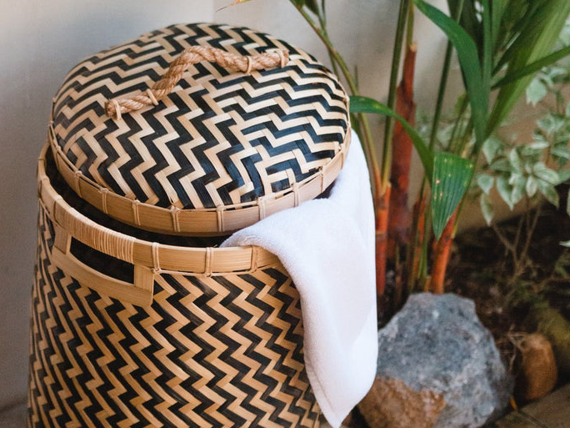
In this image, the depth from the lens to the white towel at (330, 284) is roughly five feet.
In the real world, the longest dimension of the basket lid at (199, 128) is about one foot.
